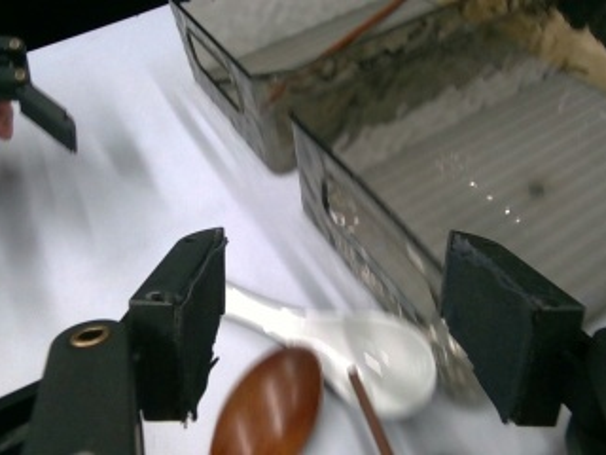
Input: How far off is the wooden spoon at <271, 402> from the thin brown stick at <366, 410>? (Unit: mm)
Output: The direct distance between the thin brown stick at <366, 410> and the wooden spoon at <271, 402> works out to 41 mm.
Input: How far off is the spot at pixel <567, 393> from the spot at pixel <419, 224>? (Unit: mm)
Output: The direct distance between the spot at pixel <419, 224> and the spot at pixel <567, 393> works out to 186 mm.
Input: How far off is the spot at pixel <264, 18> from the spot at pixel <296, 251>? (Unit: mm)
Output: The direct distance between the spot at pixel <296, 251> and the spot at pixel <264, 18> works out to 234 mm.
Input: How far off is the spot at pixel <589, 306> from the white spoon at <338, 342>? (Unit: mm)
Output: The direct distance between the white spoon at <338, 342> and the spot at pixel <589, 306> works out to 132 mm.
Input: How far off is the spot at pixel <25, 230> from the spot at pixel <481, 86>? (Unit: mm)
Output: The direct distance between the spot at pixel <481, 86> and the spot at pixel <25, 230> works out to 329 mm.
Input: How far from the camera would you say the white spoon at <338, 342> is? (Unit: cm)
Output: The white spoon at <338, 342> has a depth from the camera of 19.7 cm.
